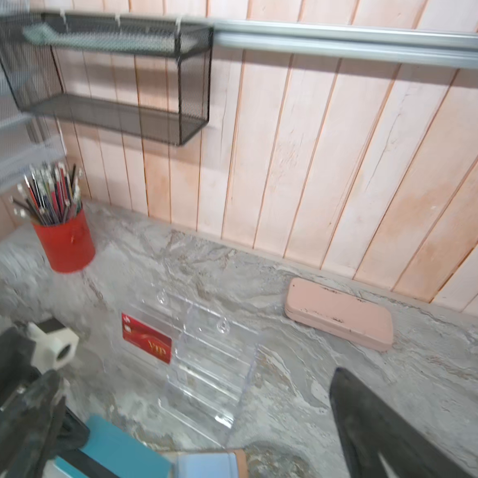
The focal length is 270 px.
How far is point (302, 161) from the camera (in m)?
0.50
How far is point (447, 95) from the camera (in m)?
0.38
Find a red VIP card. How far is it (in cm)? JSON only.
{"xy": [141, 335], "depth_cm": 40.5}
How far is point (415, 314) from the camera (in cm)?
50.1
